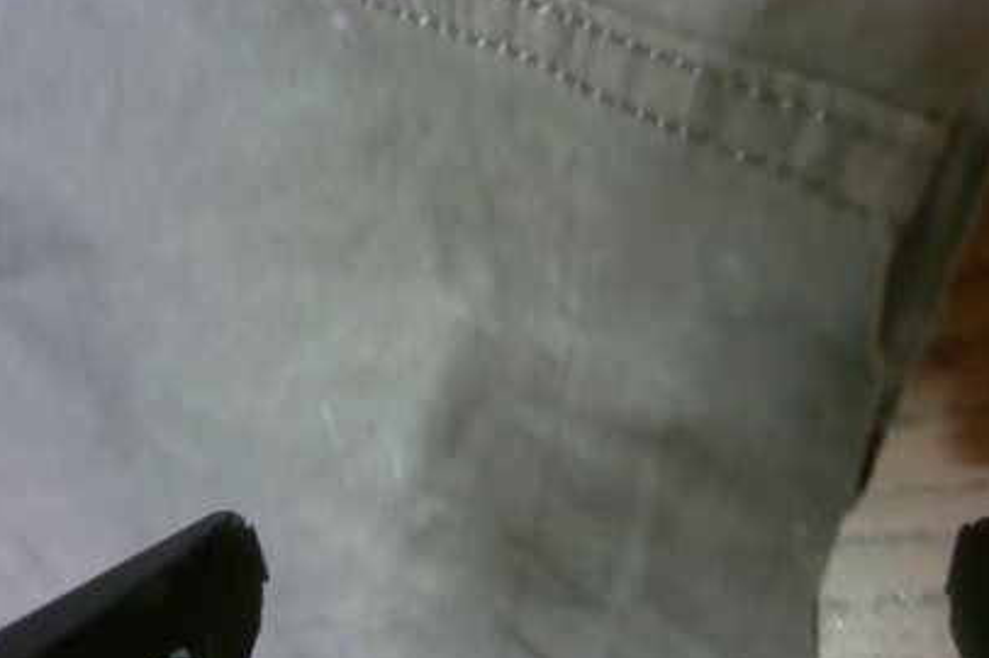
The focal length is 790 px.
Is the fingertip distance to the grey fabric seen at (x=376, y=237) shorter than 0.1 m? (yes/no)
yes
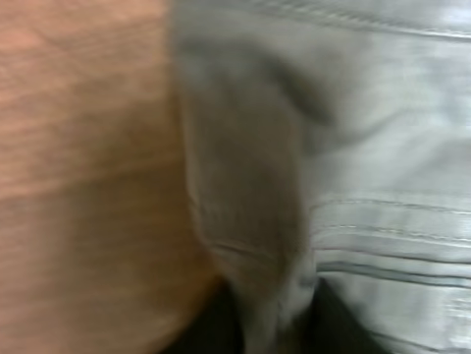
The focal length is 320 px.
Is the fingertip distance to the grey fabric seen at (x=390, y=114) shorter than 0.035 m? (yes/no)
no
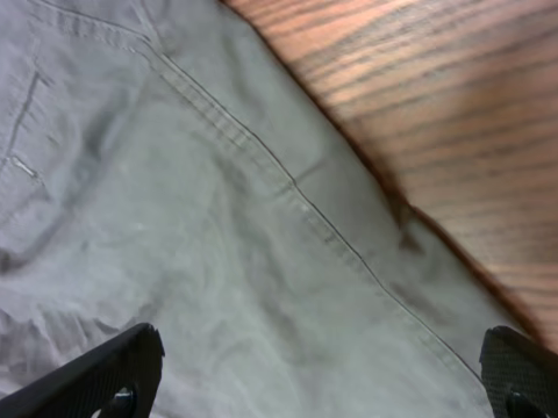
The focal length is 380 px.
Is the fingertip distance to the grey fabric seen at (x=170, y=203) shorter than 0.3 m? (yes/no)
yes
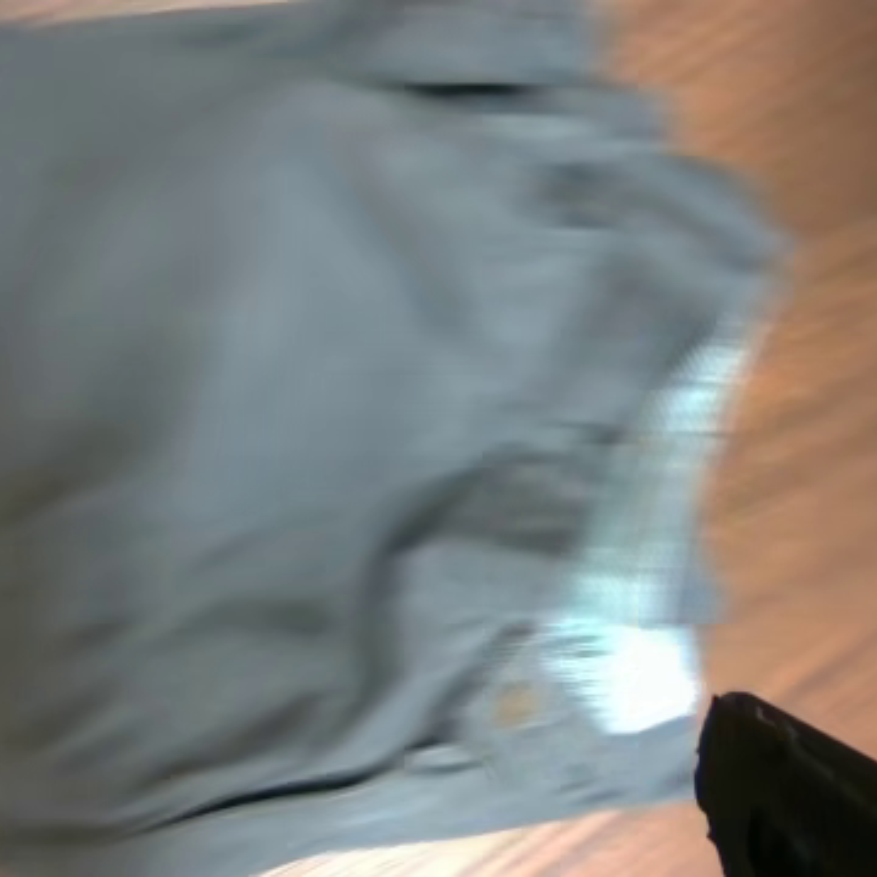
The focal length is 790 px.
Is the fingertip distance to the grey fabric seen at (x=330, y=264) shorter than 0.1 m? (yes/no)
no
